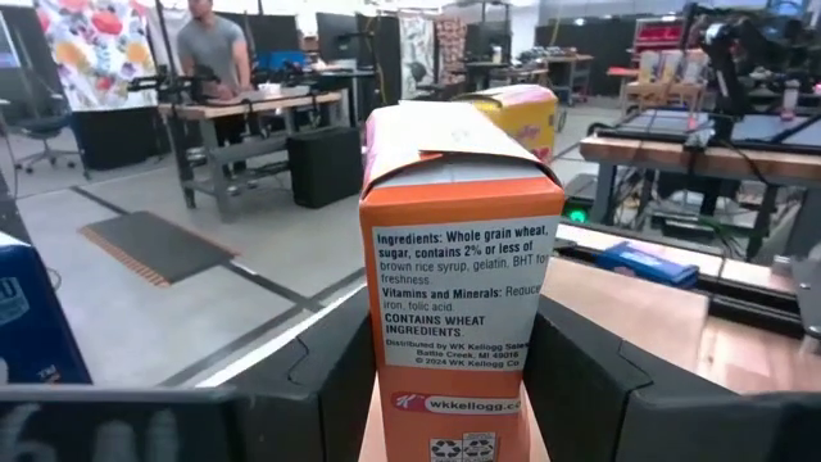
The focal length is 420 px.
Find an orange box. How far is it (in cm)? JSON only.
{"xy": [463, 198], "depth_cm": 7.4}
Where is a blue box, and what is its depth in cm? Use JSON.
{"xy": [622, 258], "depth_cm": 37.1}
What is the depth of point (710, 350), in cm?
43.6
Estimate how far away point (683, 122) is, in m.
1.47
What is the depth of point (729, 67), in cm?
129.7
